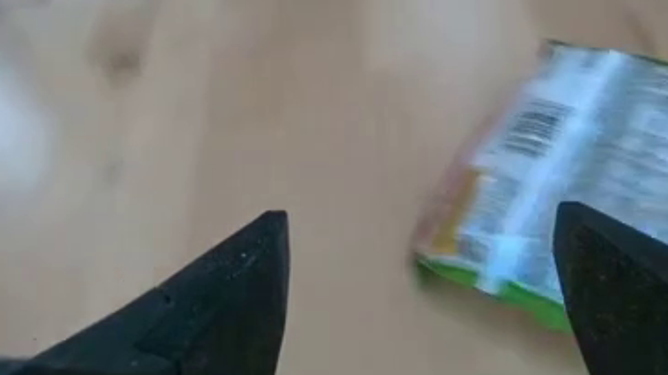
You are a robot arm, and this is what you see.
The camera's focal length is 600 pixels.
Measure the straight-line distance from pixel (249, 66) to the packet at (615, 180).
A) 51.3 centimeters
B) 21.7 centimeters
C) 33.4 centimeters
B
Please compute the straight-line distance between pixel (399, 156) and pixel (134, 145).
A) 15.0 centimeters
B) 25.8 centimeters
A
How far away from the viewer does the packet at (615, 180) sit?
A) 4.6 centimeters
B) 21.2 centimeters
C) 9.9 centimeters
B
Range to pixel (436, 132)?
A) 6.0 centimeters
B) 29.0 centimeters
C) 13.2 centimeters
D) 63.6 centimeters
B
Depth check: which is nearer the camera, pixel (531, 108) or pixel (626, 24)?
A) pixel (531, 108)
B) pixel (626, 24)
A
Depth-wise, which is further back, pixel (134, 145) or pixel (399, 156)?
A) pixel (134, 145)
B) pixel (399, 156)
A
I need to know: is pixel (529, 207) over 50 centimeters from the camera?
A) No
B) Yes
A
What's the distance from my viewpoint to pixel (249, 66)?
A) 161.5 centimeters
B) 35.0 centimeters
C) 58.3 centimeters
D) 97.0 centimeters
B
